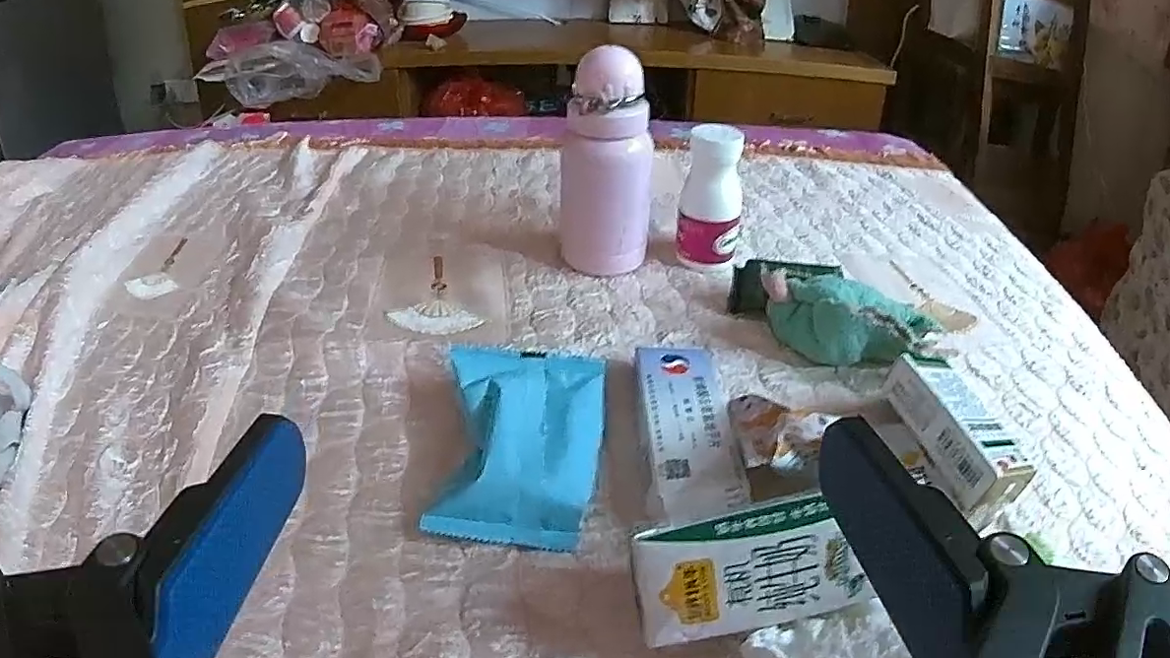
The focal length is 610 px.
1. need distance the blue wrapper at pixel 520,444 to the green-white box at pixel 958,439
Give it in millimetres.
230 mm.
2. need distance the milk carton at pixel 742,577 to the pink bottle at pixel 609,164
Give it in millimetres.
287 mm.
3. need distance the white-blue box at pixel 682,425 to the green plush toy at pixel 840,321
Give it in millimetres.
125 mm.
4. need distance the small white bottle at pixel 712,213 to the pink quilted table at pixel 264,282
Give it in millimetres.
356 mm.
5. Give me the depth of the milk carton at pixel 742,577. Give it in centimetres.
19.4 cm.
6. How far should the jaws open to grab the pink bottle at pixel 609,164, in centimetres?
6.6 cm.
